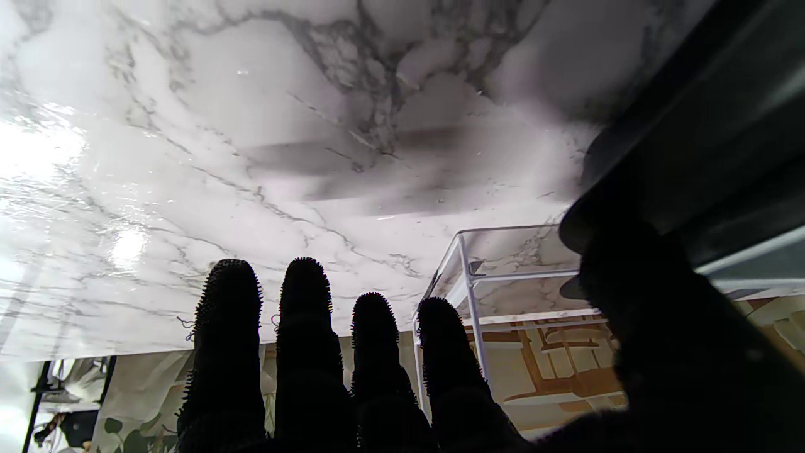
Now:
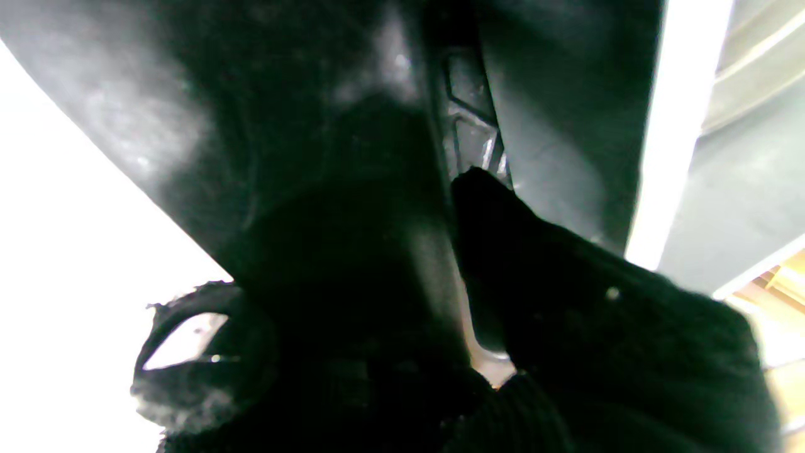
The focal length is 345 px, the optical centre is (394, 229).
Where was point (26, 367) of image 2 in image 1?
[121, 207]
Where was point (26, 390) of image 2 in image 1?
[106, 228]
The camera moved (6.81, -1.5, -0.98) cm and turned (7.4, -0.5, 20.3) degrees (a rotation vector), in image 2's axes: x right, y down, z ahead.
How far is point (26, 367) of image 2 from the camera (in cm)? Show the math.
Same point in image 1: (121, 207)
Lens distortion: too large to triangulate
Depth by eye ≈ 17.5 cm
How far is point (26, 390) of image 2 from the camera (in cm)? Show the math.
Same point in image 1: (106, 228)
Lens distortion: too large to triangulate
Depth by eye ≈ 18.9 cm
